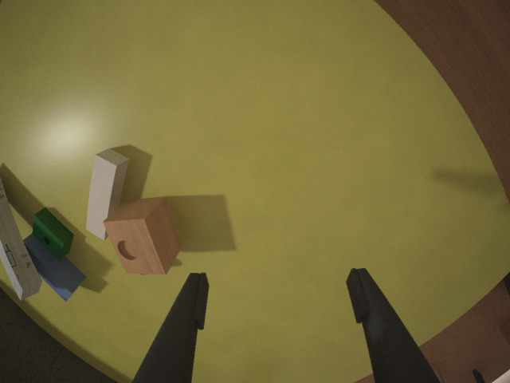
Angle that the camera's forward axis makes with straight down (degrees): 23
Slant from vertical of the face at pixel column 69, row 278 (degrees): 0
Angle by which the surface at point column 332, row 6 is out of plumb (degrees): 90
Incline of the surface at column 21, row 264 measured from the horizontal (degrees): 90
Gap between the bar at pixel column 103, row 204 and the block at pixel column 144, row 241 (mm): 9
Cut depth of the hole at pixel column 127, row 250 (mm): 5
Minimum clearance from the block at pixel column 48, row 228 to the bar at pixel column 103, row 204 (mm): 63
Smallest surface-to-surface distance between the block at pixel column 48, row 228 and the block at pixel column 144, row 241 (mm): 118
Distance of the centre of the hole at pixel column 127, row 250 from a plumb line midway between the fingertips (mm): 153
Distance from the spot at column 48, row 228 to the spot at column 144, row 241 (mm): 183
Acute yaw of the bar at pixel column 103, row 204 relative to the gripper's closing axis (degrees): 64
